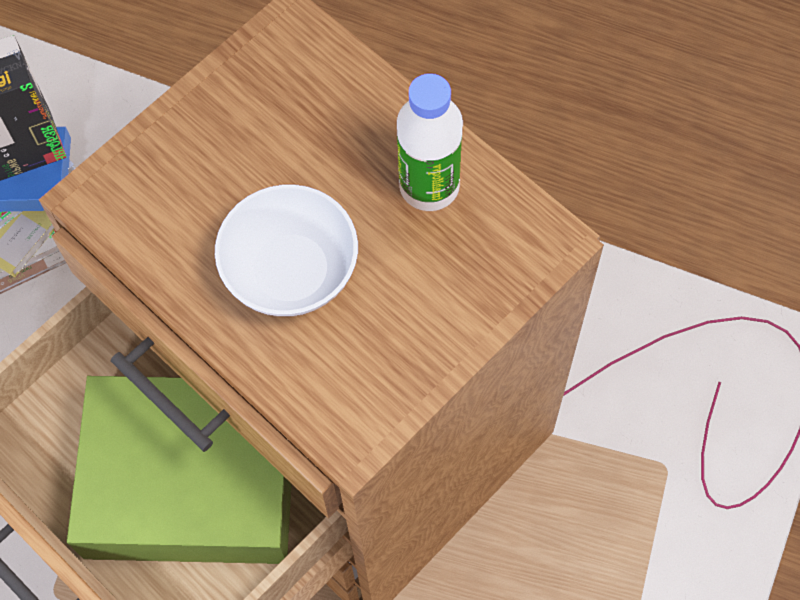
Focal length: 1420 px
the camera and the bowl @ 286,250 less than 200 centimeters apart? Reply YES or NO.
YES

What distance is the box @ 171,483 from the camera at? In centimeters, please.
~119 centimeters

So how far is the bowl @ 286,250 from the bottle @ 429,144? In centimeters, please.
~16 centimeters

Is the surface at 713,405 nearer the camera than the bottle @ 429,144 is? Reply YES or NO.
NO

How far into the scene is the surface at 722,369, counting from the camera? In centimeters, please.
~161 centimeters

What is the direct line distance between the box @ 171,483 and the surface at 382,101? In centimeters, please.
~36 centimeters

